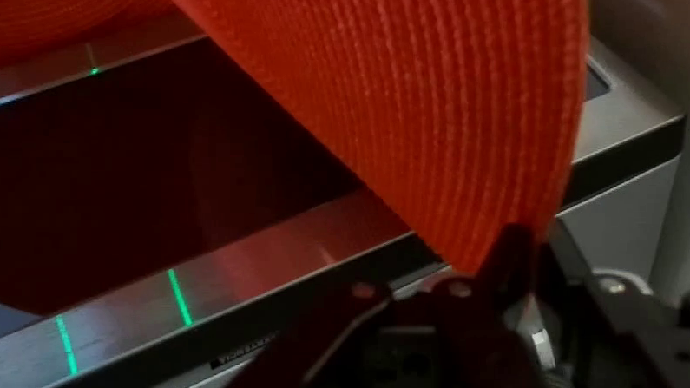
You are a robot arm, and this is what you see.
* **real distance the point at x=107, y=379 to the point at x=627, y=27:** 14.6 in.
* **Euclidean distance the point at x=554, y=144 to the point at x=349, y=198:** 7.4 in.
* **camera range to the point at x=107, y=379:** 11.6 in.
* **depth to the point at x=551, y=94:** 5.5 in.
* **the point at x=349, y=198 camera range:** 12.9 in.
